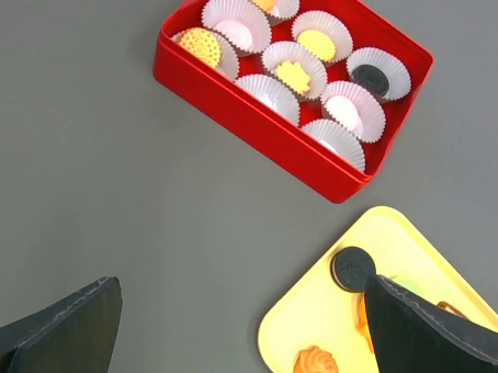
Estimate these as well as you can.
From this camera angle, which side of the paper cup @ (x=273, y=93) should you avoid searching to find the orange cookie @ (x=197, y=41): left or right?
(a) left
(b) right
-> b
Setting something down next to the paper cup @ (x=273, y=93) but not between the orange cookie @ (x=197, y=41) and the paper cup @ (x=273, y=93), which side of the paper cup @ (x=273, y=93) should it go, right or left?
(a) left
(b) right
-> b
